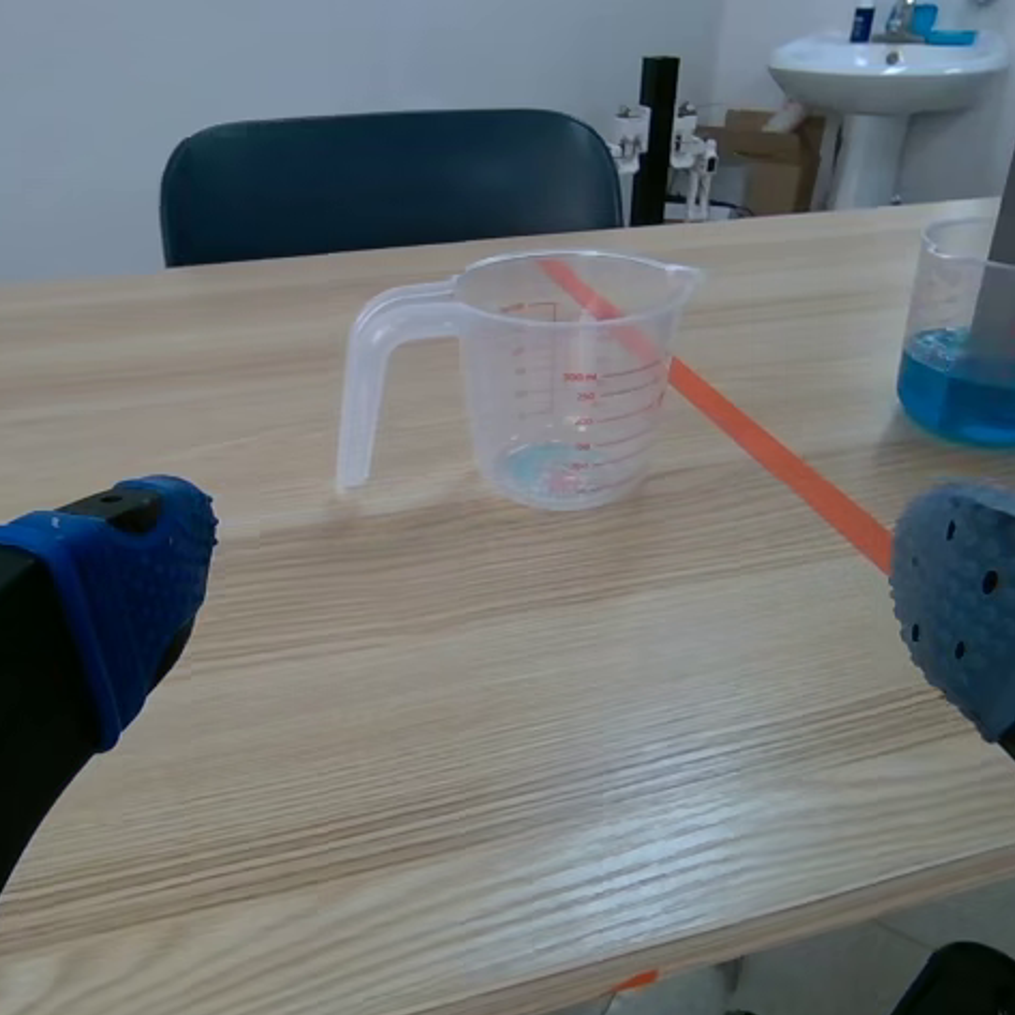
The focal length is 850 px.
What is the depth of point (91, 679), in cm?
9.0
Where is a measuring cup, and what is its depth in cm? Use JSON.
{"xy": [563, 331], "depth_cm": 28.7}
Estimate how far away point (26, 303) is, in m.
0.580
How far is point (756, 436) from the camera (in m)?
0.405
